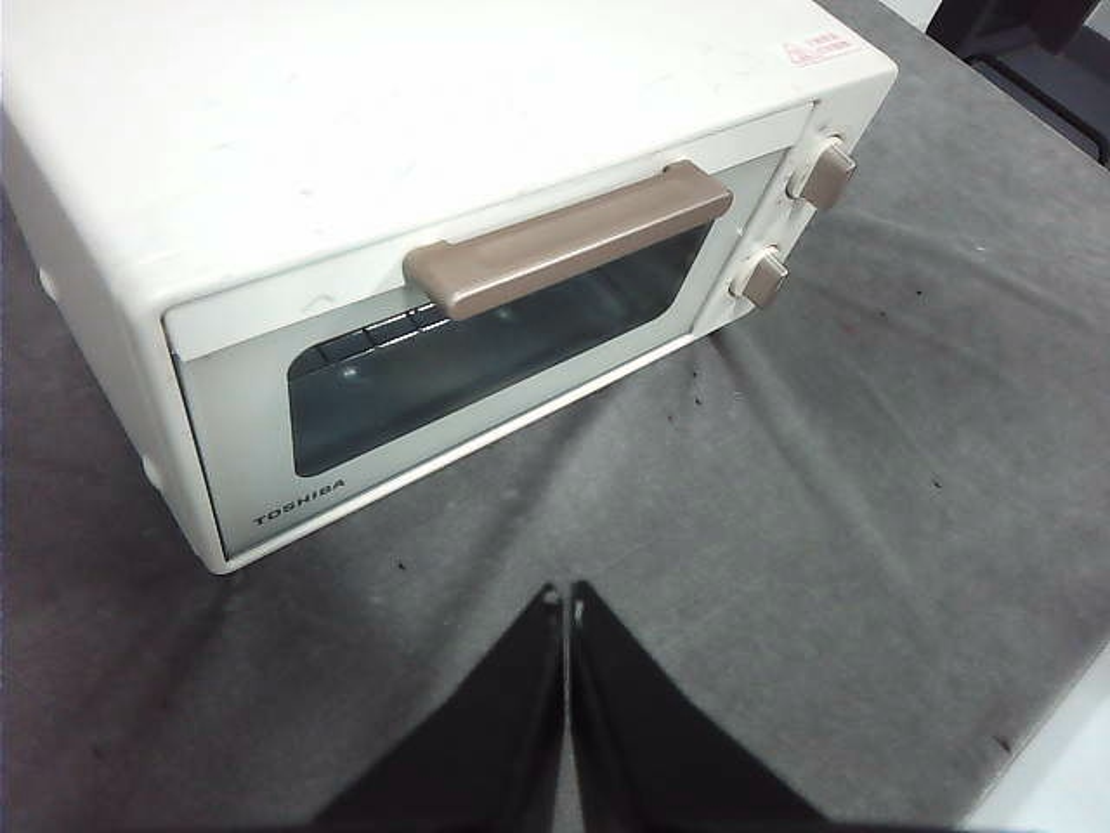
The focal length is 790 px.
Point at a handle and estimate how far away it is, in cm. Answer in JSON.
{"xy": [472, 276], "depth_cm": 26.2}
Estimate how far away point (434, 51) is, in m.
0.306
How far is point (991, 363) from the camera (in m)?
0.596
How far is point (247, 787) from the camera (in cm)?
32.8
